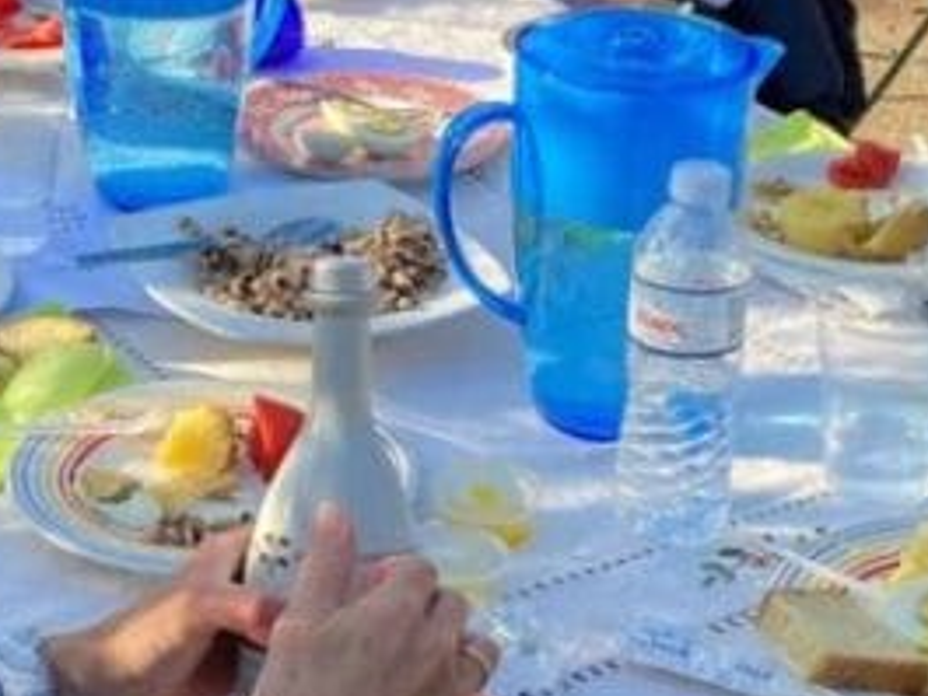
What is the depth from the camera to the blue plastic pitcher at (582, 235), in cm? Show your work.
Edges: (734, 28), (546, 425)
Actual size across the view ≈ 32.9 cm
Size in pixels = sqrt((734 - 546)^2 + (425 - 28)^2) = 439 px
Focal length ≈ 2520 px
Depth = focal length * actual size / size in pixels = 2520 * 32.9 / 439 = 188.9 cm
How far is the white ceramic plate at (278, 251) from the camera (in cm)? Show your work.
Edges: (141, 281), (440, 252)
Actual size across the view ≈ 25.9 cm
Size in pixels = sqrt((440 - 141)^2 + (281 - 252)^2) = 300 px
Depth = focal length * actual size / size in pixels = 2520 * 25.9 / 300 = 217.6 cm
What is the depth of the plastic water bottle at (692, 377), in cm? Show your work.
Edges: (702, 160), (665, 546)
Actual size across the view ≈ 27.8 cm
Size in pixels = sqrt((702 - 665)^2 + (546 - 160)^2) = 388 px
Depth = focal length * actual size / size in pixels = 2520 * 27.8 / 388 = 180.6 cm
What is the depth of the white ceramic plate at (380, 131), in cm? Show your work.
Edges: (247, 94), (468, 105)
Actual size across the view ≈ 21.3 cm
Size in pixels = sqrt((468 - 247)^2 + (105 - 94)^2) = 221 px
Depth = focal length * actual size / size in pixels = 2520 * 21.3 / 221 = 242.9 cm
